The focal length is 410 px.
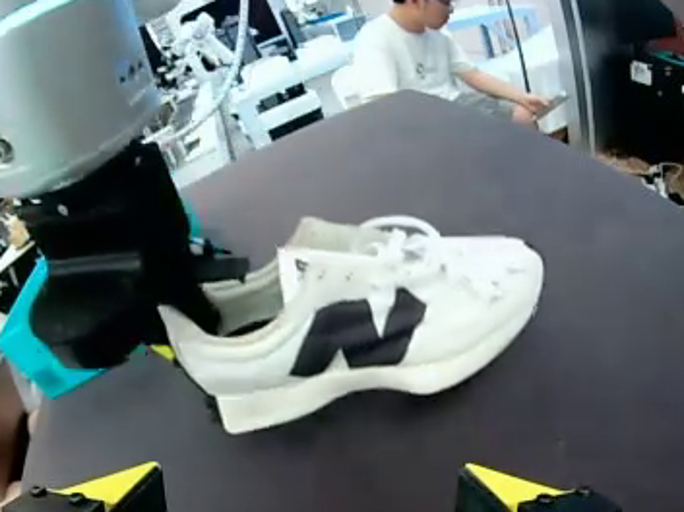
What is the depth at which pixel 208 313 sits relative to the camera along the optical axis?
26.6 cm

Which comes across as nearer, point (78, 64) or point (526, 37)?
point (78, 64)

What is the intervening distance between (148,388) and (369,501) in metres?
0.327

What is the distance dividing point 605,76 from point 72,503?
7.157 feet

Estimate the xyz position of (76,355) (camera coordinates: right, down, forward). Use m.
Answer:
(-0.125, 0.043, 0.160)

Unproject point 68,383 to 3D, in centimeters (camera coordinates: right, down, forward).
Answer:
(-41.7, 18.1, 50.3)

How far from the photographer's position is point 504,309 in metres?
0.278

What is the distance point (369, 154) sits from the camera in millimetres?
799

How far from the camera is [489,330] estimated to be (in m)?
0.279

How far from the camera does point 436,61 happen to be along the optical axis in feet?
4.659

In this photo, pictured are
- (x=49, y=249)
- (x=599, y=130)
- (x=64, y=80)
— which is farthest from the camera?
(x=599, y=130)

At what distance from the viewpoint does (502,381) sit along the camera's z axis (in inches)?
12.66

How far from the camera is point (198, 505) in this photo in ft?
1.004

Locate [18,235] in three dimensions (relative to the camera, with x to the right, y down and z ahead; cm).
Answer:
(-182.6, -19.2, 181.2)

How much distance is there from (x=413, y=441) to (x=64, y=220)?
29.2cm

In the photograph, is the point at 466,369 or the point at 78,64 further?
the point at 466,369

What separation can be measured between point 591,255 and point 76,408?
2.303 feet

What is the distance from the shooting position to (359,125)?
0.967 metres

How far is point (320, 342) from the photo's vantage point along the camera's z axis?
0.260 meters

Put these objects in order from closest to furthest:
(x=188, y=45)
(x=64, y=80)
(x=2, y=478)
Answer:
1. (x=64, y=80)
2. (x=2, y=478)
3. (x=188, y=45)

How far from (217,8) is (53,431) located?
6139 mm

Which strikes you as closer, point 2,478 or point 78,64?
point 78,64

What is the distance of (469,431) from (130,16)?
1.135 feet
